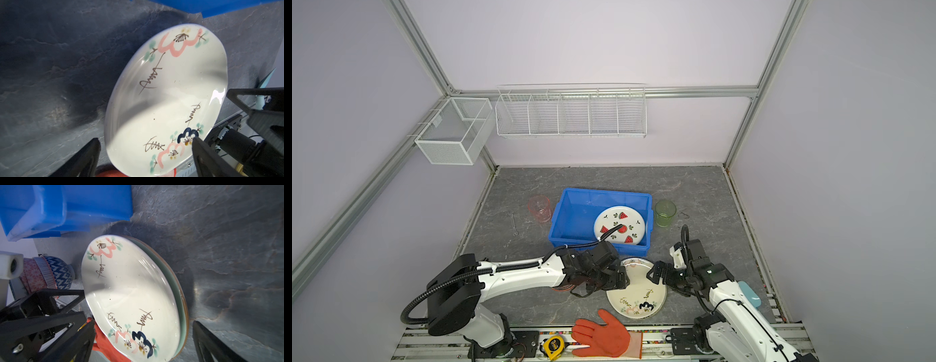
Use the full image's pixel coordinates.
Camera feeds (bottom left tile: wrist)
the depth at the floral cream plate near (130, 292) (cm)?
~15.9 centimetres
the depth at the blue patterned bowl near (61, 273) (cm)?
~25.5 centimetres
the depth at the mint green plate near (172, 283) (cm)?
~10.2 centimetres
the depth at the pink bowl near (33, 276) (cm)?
~21.6 centimetres
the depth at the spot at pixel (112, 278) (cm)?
~17.6 centimetres
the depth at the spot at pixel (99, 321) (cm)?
~22.0 centimetres
